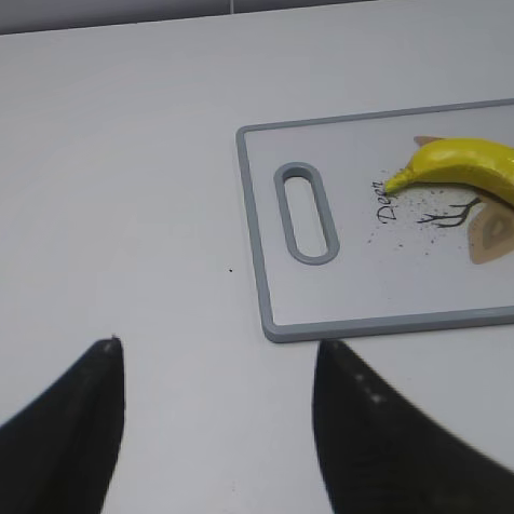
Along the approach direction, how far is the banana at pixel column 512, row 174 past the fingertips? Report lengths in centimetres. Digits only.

30.0

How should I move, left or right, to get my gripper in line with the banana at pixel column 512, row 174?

right

